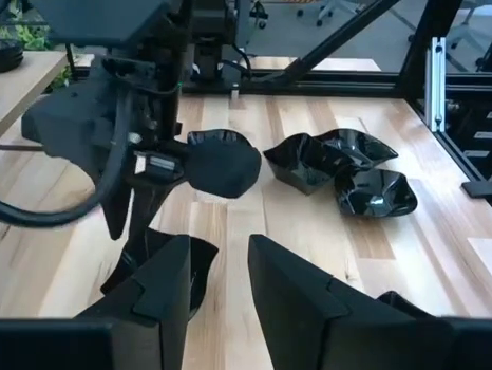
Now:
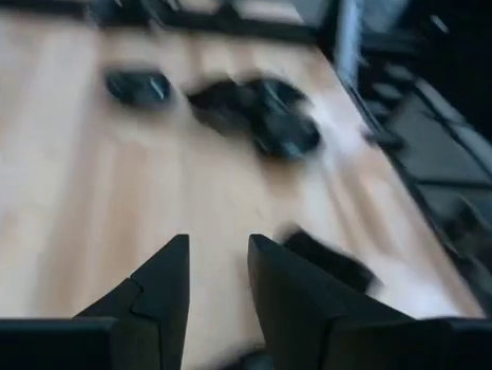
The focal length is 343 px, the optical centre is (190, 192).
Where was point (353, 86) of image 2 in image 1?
[446, 135]
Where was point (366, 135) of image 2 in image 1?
[467, 188]
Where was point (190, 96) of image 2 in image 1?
[268, 155]
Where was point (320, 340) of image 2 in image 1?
on the gripper
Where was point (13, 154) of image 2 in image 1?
hidden
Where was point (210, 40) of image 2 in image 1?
[289, 100]
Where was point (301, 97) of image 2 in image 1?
[387, 151]
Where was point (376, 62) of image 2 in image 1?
[471, 107]
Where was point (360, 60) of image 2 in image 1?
[452, 106]
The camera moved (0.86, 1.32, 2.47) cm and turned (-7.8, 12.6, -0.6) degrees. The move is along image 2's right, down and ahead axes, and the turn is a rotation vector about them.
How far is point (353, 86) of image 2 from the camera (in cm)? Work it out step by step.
Same point in image 1: (446, 135)
Lens distortion: small
With the camera's turn undone = (446, 135) rotated by (7.8, -12.6, 0.6) degrees = (350, 98)
Parallax in y = 98 - 86 = 12 px
Pixels from centre = 98 - 192 = -94 px
Depth = (focal length * move down - pixels from centre * move ahead) / parallax = (343 * 1.32 - (-94) * 2.47) / 12 = (452.76 - (-232.18)) / 12 = 684.94 / 12 = 57.1 cm
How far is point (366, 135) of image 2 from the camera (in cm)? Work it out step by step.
Same point in image 1: (467, 188)
Lens distortion: small
With the camera's turn undone = (467, 188) rotated by (7.8, -12.6, 0.6) degrees = (362, 147)
Parallax in y = 147 - 135 = 12 px
Pixels from centre = 147 - 192 = -45 px
Depth = (focal length * move down - pixels from centre * move ahead) / parallax = (343 * 1.32 - (-45) * 2.47) / 12 = (452.76 - (-111.15)) / 12 = 563.91 / 12 = 47.0 cm
